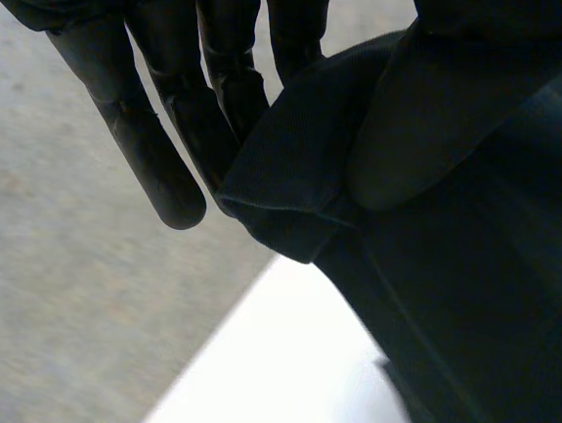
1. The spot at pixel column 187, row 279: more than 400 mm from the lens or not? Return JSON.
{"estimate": true}
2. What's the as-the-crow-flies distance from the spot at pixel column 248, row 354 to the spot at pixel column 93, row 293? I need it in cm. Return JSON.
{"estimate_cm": 27.1}
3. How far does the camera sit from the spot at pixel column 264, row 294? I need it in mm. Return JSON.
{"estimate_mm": 678}
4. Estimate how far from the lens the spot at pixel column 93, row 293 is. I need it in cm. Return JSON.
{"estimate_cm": 61.8}
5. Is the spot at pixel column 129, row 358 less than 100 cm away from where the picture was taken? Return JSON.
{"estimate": true}
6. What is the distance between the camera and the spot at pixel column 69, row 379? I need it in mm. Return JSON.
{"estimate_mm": 610}
